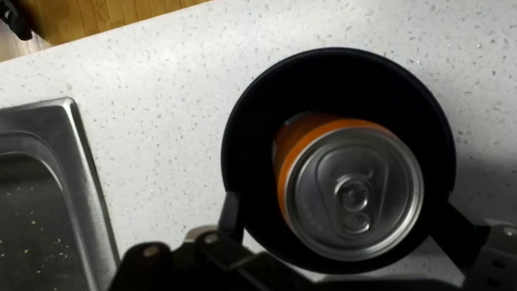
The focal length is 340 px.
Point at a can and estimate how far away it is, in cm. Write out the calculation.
Pixel: (347, 169)
Edges: (276, 186), (423, 186)
Size in pixels = 423 - 276 = 147 px
Real size ≈ 5.8 cm
Depth = focal length * real size / size in pixels = 340 * 5.8 / 147 = 13.4 cm
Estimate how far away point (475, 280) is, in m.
0.088
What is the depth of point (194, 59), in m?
0.257
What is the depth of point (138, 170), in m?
0.288
